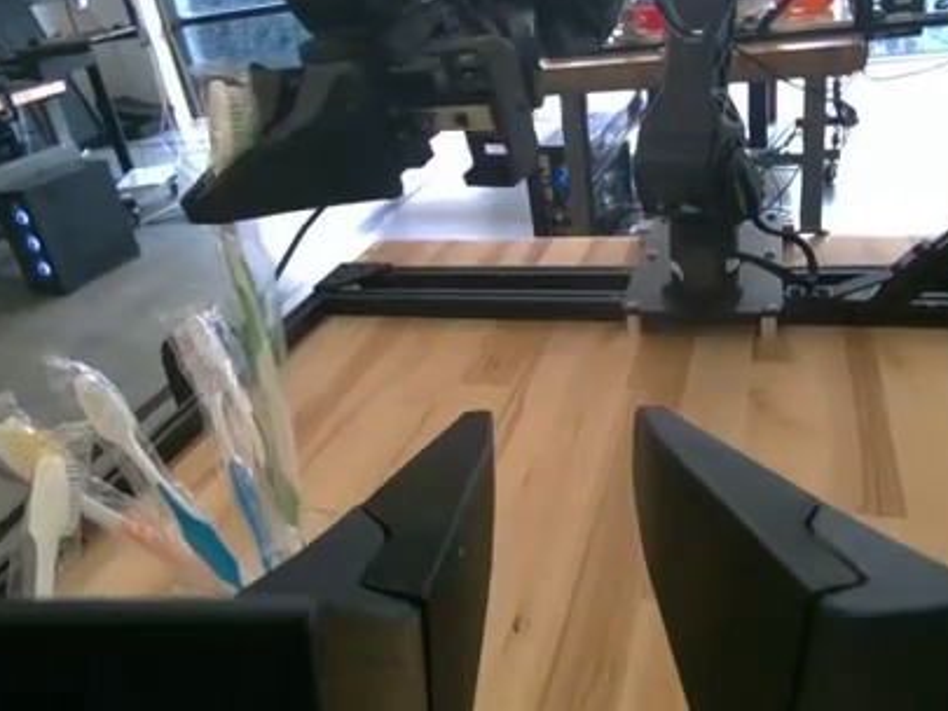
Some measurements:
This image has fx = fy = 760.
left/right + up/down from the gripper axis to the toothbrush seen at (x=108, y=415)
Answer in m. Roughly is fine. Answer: left: 0.16 m / down: 0.09 m
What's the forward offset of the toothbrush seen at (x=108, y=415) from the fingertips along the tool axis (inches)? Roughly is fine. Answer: 6 in
